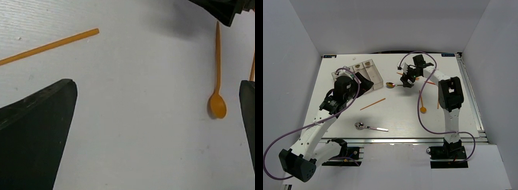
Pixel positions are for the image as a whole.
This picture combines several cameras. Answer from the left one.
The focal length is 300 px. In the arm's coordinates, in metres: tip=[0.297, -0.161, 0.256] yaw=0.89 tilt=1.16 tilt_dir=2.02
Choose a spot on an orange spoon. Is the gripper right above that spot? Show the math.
Orange spoon: at (217, 65)
Spot straight below the gripper: (7, 83)
Gap right in the picture ≈ 0.348 m
Gap up in the picture ≈ 0.031 m
Picture right, in the arm's axes = (cos(yaw), sin(yaw)) = (cos(0.89), sin(0.89)) = (0.629, 0.777)
Picture up, in the arm's axes = (-sin(yaw), cos(yaw)) = (-0.777, 0.629)
Move = gap right · picture right + gap up · picture up = 0.348 · (0.629, 0.777) + 0.031 · (-0.777, 0.629) = (0.195, 0.290) m
Target = tip + move = (0.297, -0.161) + (0.195, 0.290) = (0.492, 0.129) m
Distance to move = √(0.195² + 0.290²) = 0.349 m
Lined up (within 0.02 m)? 0.349 ≥ 0.02, so no
